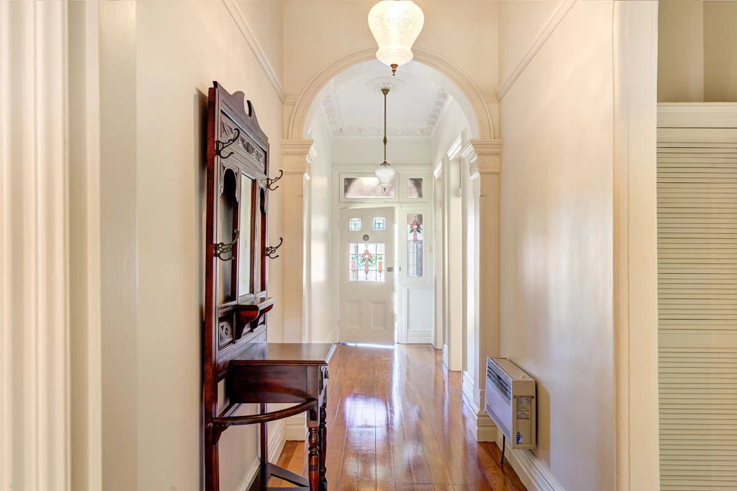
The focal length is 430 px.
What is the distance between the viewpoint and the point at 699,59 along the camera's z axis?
1884 mm

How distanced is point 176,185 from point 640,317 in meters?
1.68

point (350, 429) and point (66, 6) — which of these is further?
point (350, 429)

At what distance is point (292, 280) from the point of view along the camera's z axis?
3201 mm

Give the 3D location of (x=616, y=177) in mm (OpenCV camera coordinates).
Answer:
(916, -250, 1604)

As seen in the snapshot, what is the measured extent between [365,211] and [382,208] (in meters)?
0.28

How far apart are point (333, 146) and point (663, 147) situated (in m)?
5.25

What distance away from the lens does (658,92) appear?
1.87m

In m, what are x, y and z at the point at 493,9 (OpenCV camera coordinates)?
(0.93, -1.76, 3.24)

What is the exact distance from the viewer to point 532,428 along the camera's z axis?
97.7 inches

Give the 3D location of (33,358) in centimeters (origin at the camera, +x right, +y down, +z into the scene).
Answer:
(-54, 18, 71)

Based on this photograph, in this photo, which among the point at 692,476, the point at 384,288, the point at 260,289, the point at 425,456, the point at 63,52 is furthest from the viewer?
the point at 384,288

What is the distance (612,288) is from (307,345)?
1.41 m

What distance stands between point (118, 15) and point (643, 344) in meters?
1.81

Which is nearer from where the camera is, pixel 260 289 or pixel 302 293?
pixel 260 289

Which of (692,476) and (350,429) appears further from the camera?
(350,429)

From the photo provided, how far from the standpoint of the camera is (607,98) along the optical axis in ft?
5.56

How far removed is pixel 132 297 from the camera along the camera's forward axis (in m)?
0.89

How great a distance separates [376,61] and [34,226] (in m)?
3.00

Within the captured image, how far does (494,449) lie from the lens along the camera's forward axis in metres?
3.12

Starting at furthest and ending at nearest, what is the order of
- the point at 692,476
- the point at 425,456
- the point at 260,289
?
the point at 425,456, the point at 260,289, the point at 692,476

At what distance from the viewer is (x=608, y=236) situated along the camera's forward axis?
167 centimetres

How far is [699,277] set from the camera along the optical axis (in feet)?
5.83
